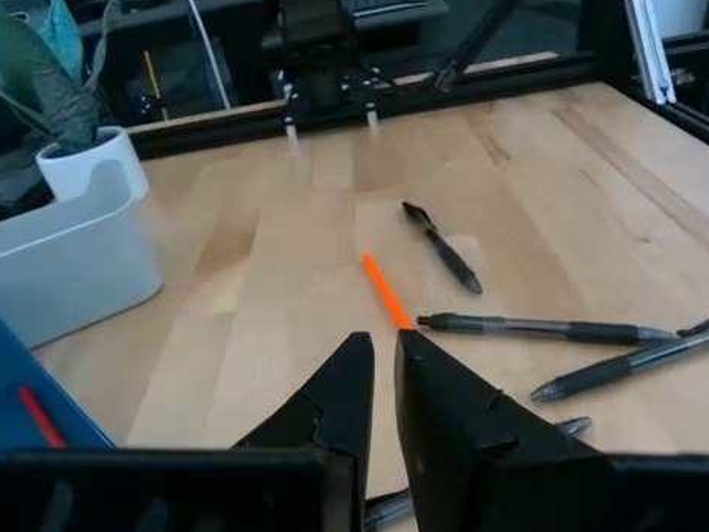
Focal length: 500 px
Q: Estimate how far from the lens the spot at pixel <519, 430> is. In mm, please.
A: 63 mm
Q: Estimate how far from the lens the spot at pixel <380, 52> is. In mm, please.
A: 937 mm
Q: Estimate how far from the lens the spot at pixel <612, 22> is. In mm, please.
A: 599 mm
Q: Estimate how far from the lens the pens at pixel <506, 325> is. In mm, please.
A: 298 mm
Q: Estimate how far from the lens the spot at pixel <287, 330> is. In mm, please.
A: 335 mm
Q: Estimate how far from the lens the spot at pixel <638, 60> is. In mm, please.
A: 578 mm
